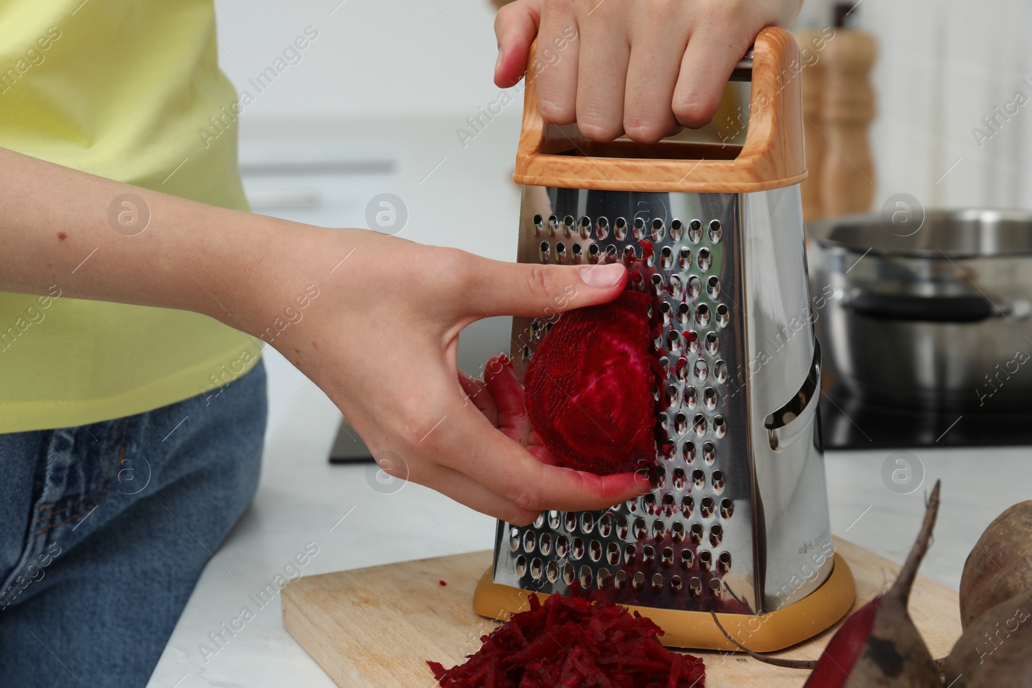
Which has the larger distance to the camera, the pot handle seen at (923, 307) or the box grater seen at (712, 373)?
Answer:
the pot handle
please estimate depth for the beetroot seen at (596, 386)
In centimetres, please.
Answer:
approx. 52.1 cm
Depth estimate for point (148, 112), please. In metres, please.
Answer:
approx. 0.641 m
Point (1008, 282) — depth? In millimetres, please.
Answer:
approx. 762 mm
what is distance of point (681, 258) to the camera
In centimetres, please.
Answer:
approx. 52.6 cm
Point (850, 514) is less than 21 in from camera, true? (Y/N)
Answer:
N
